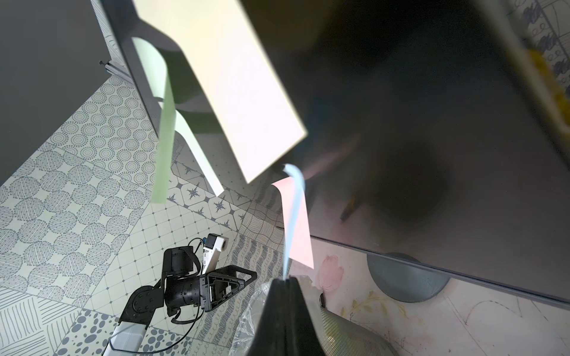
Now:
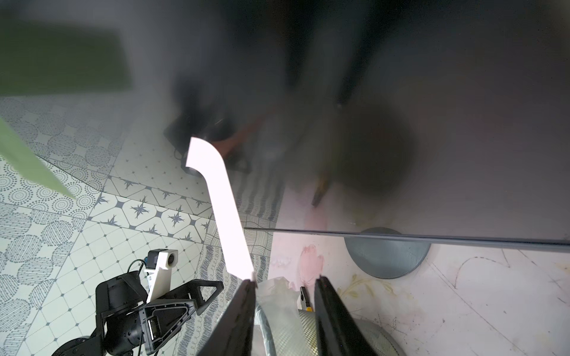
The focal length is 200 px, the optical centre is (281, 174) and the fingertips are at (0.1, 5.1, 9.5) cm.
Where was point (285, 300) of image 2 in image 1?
[309, 295]
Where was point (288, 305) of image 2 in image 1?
[312, 298]
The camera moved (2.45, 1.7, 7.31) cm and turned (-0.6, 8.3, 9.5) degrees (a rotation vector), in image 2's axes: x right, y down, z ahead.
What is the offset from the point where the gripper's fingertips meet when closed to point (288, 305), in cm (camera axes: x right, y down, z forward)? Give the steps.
Same point in image 1: (312, 298)
Lens distortion: small, but non-square pixels can throw off triangulation
Depth ≈ 26.4 cm
Right of the camera ≈ 0.9 cm
Down from the camera ≈ 16.2 cm
Offset = (right, down, depth) - fingertips = (0.9, 16.2, 26.4) - (0.1, 5.1, 9.5) = (0.8, 11.1, 16.9) cm
Would the fingertips close on that exact spot? no
